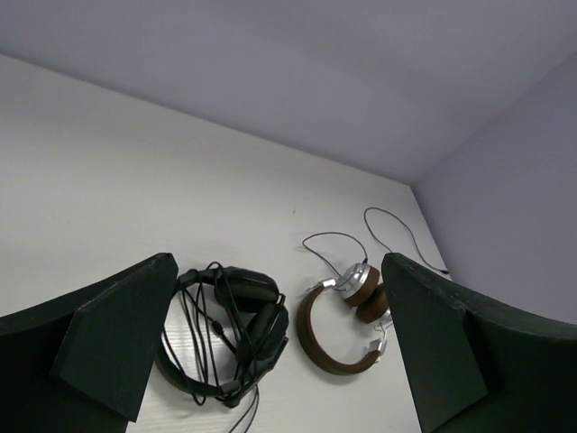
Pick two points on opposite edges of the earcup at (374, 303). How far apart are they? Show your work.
Actual size ≈ 3.5 cm
Edges: (368, 298), (384, 313)
Size in pixels = √((384 − 368)² + (313 − 298)²) = 22 px
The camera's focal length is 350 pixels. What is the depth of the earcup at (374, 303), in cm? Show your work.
Distance from the camera = focal length × actual size / size in pixels = 350 × 3.5 / 22 = 55.7 cm
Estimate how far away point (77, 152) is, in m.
0.521
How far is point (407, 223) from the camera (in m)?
0.922
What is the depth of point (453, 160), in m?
0.953
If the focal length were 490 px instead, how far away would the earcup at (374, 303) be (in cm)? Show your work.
Distance from the camera = focal length × actual size / size in pixels = 490 × 3.5 / 22 = 78.0 cm
